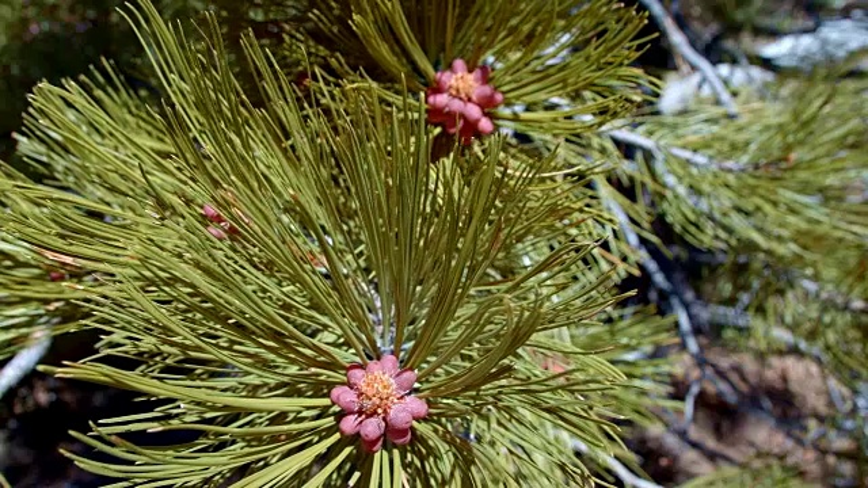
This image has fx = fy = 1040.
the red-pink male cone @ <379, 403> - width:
3.3 cm
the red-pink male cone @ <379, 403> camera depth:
39.1 cm
